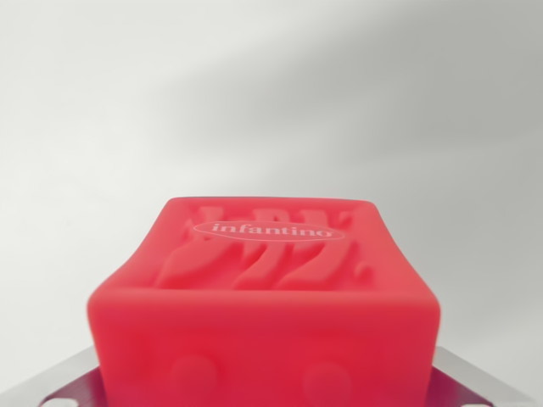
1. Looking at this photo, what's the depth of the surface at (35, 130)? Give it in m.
roughly 0.249 m
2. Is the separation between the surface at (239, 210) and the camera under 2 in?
no
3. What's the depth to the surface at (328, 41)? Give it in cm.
roughly 23.3 cm
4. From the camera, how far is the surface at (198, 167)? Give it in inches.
roughly 10.0 in
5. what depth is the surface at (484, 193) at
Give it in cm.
roughly 25.8 cm
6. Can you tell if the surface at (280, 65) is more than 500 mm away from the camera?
no
